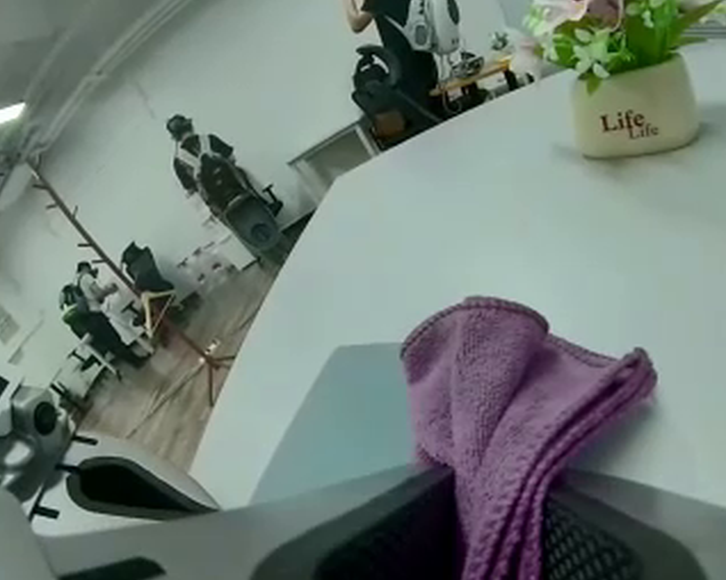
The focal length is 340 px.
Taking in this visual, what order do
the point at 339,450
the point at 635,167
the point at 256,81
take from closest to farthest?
the point at 339,450
the point at 635,167
the point at 256,81

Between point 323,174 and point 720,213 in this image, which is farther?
point 323,174

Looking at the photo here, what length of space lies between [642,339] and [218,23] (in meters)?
4.770

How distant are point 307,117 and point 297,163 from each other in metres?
0.507

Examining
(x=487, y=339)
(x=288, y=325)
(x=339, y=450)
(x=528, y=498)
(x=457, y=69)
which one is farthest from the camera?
(x=457, y=69)

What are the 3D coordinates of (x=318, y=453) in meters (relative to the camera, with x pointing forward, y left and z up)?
(0.188, 0.028, -0.089)

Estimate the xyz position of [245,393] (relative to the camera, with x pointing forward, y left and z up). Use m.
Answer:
(0.320, 0.110, -0.092)

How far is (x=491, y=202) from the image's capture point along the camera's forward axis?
0.323 m

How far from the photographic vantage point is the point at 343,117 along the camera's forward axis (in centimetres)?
370.4

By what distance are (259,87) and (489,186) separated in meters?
4.153

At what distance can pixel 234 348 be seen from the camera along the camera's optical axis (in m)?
2.858

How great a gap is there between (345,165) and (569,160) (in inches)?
149.28

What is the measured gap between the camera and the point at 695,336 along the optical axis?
103 millimetres

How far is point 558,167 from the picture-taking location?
11.99 inches

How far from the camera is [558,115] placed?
0.445 m

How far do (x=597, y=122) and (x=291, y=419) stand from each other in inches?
14.09

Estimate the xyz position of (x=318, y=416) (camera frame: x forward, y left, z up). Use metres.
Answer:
(0.211, 0.030, -0.076)

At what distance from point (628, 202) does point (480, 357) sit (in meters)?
0.201

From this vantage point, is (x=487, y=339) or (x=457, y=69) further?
(x=457, y=69)

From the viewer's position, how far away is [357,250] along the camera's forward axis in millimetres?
426

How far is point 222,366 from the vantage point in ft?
8.450

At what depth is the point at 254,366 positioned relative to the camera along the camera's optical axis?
1.154 feet

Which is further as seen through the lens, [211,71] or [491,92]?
[211,71]
